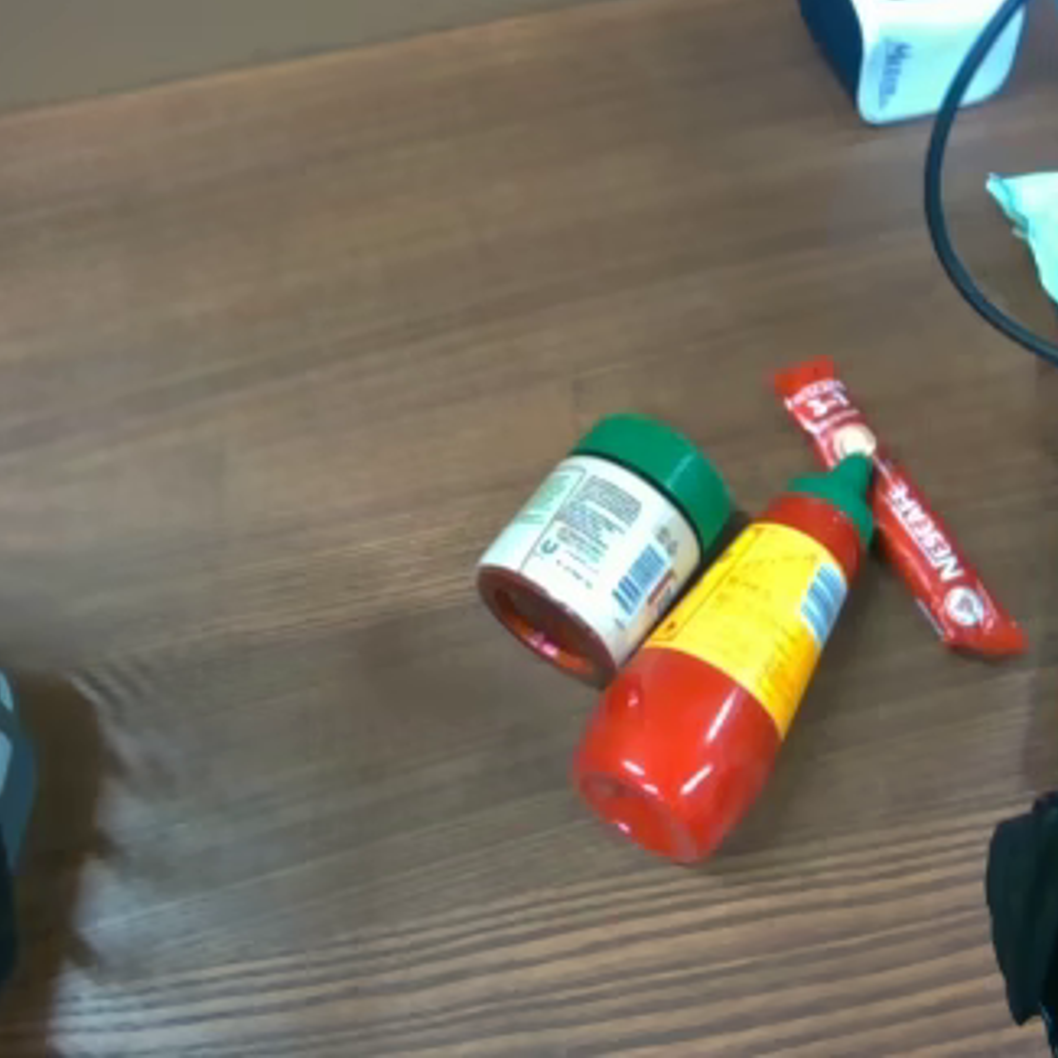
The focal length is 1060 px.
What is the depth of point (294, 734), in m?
0.411
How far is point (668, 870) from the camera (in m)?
0.375
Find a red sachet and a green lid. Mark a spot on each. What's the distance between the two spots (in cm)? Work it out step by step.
Red sachet: pixel (965, 616), depth ≈ 40.4 cm
Green lid: pixel (633, 441), depth ≈ 39.5 cm
Gap across the image ≈ 14.5 cm
Depth gap = 40.4 − 39.5 = 0.9 cm
Total distance = √(gap across the image² + depth gap²) = √(14.5² + 0.9²) = 14.5 cm
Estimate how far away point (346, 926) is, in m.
0.372
